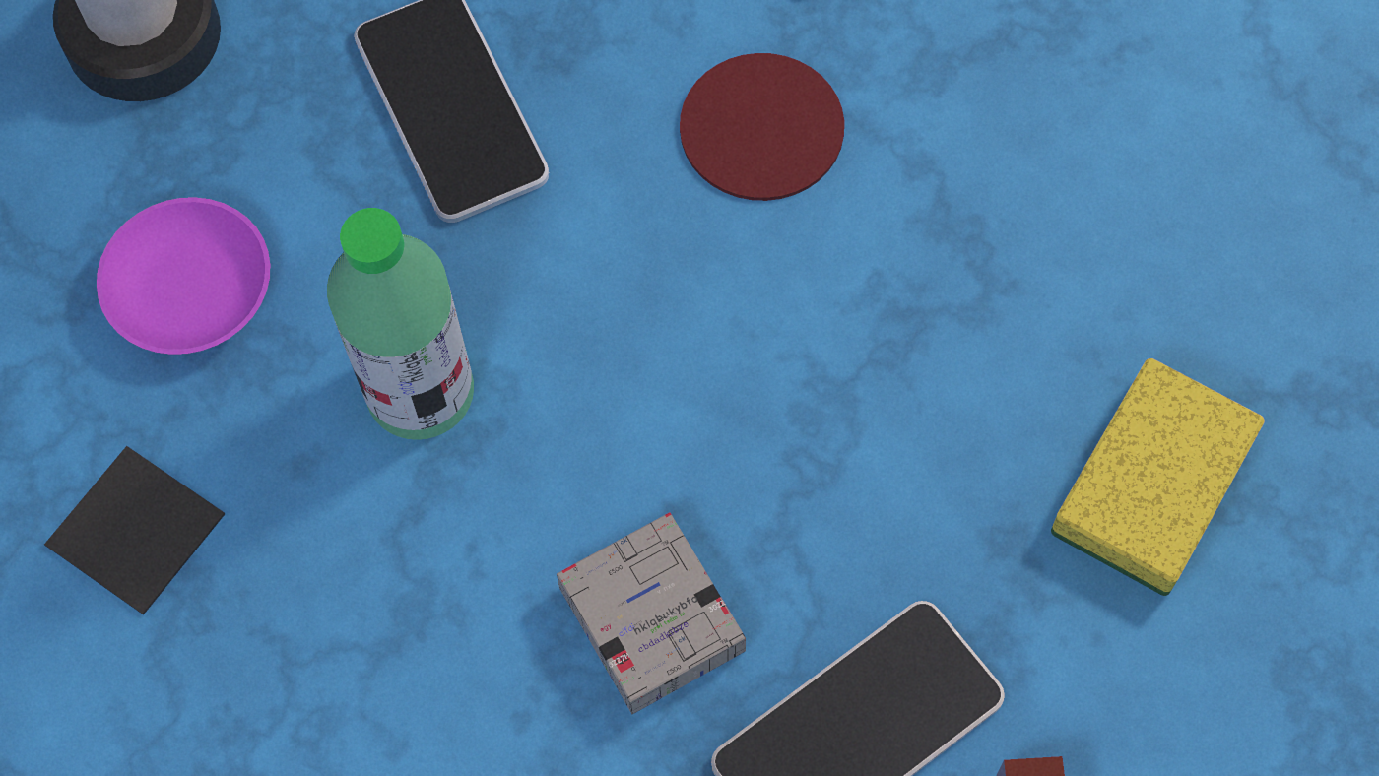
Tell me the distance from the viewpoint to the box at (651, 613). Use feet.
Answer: 4
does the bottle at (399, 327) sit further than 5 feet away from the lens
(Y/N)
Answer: N
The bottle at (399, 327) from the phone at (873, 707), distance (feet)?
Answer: 1
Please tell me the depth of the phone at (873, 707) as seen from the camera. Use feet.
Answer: 4
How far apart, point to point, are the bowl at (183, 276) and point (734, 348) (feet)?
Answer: 1
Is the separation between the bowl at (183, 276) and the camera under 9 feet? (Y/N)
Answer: Y
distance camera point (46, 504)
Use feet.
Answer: 4
